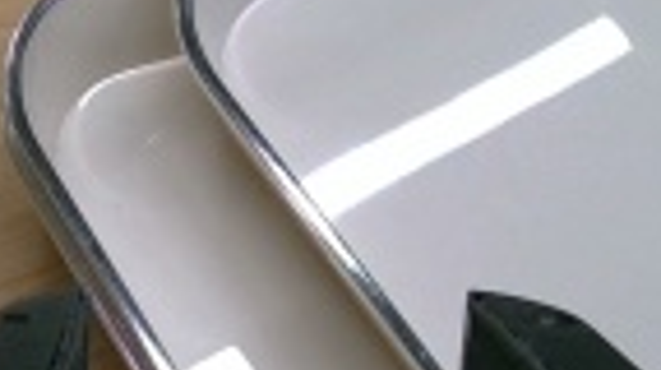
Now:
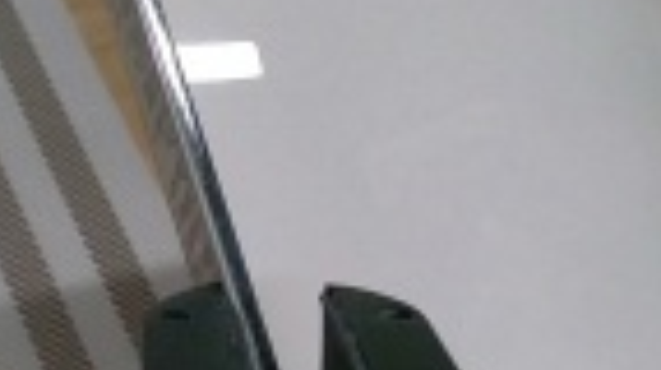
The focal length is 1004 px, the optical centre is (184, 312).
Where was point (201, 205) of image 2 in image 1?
moved
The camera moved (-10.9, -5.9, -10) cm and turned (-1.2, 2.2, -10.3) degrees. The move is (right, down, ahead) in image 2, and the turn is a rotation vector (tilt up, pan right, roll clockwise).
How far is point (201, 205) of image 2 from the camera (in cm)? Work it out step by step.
Same point in image 1: it moved, so can't triangulate
Depth ≈ 11.5 cm
